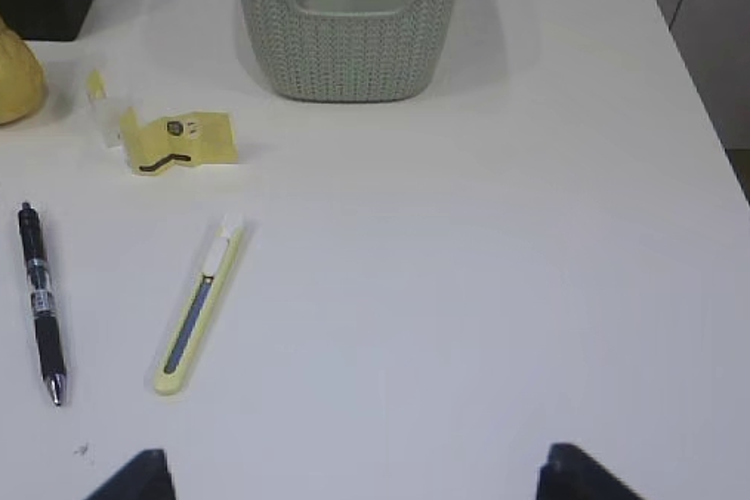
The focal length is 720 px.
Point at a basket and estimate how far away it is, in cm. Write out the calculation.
Pixel: (329, 43)
Edge pixels: (253, 45), (443, 45)
Apparent size = 443 − 253 = 190 px
Real size ≈ 13.0 cm
Depth = focal length × real size ÷ apparent size = 720 × 13.0 ÷ 190 = 49.3 cm
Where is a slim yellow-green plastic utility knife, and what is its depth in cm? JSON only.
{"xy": [194, 321], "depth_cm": 39.8}
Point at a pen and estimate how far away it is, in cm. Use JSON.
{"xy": [28, 224], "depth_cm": 43.0}
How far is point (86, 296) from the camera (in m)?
0.41
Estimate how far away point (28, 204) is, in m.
0.44
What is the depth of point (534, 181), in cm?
48.1
